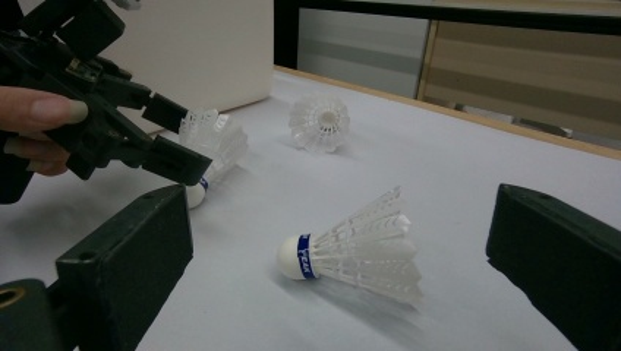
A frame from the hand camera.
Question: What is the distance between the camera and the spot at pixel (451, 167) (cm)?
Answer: 31.2 centimetres

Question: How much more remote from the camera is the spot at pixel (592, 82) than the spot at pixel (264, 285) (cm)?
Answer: 92.1 centimetres

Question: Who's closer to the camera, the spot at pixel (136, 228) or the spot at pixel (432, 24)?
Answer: the spot at pixel (136, 228)

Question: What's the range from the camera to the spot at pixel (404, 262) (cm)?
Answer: 14.8 centimetres

